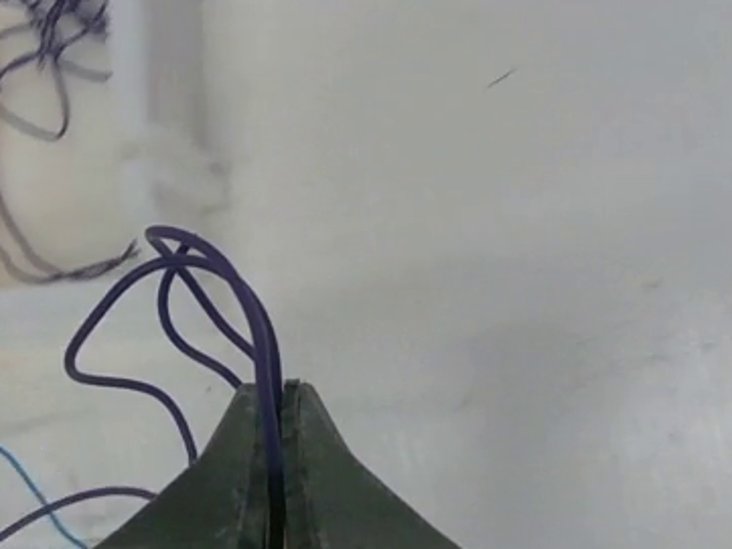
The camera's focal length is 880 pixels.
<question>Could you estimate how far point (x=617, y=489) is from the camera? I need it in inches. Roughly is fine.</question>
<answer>about 12in</answer>
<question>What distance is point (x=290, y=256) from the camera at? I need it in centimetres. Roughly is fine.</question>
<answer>about 34cm</answer>
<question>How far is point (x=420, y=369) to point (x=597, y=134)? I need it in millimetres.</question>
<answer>about 105mm</answer>
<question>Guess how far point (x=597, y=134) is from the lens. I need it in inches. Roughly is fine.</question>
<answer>about 13in</answer>
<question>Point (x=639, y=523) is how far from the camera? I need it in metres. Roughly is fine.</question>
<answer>about 0.30m</answer>
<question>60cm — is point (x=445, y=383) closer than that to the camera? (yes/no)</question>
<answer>yes</answer>
